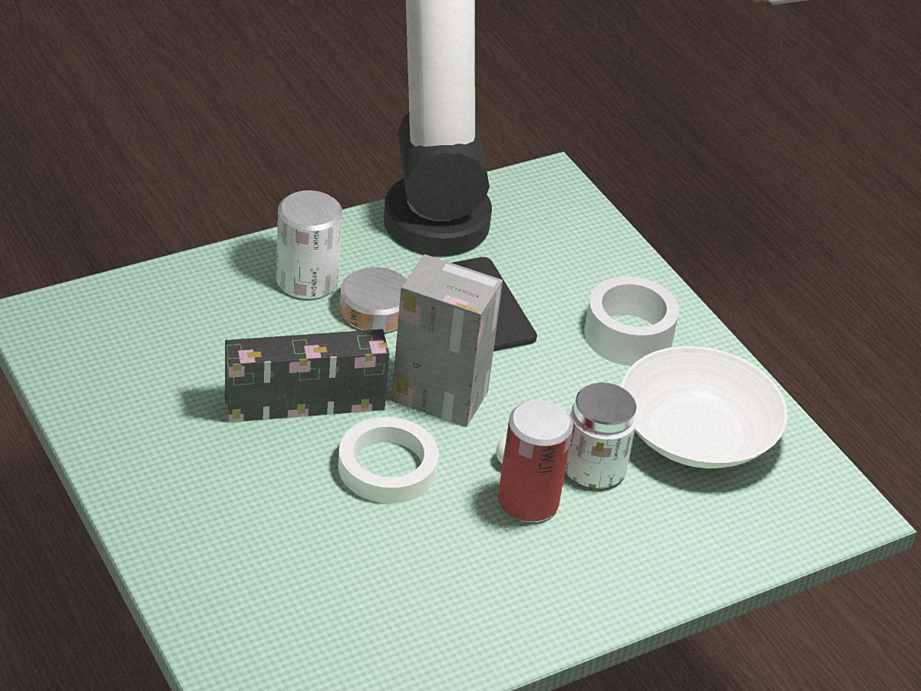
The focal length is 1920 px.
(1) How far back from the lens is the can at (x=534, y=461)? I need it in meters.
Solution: About 1.96 m
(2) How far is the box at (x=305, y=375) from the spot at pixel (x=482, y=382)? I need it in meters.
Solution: About 0.20 m
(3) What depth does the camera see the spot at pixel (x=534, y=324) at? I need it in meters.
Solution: About 2.26 m
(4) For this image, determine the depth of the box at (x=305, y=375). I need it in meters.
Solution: About 2.07 m
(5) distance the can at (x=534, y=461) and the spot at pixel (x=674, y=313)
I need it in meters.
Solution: About 0.35 m
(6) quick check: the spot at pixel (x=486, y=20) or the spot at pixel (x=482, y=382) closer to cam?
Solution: The spot at pixel (x=482, y=382)
